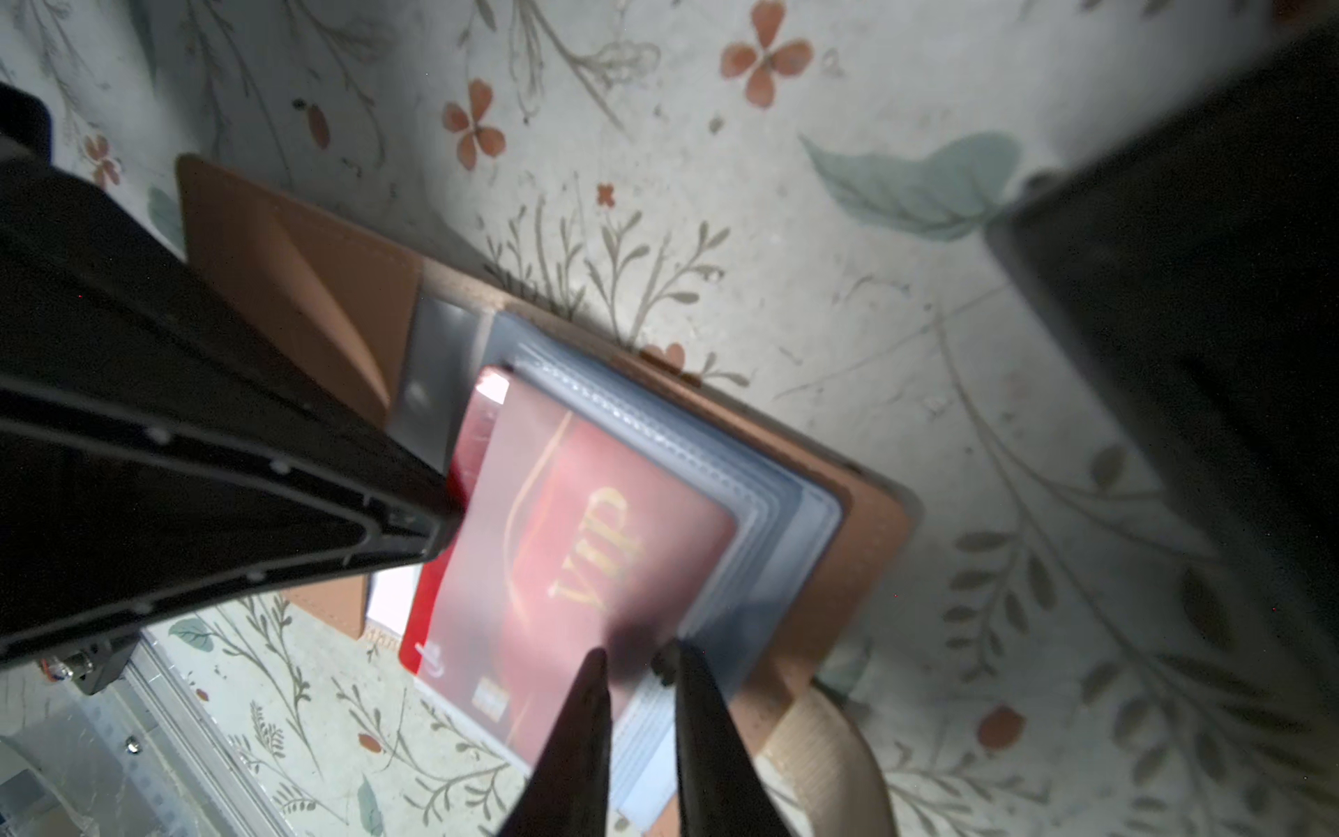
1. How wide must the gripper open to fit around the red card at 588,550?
It measures about 4.7 cm.
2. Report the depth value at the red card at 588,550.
Somewhere near 9.4 cm.
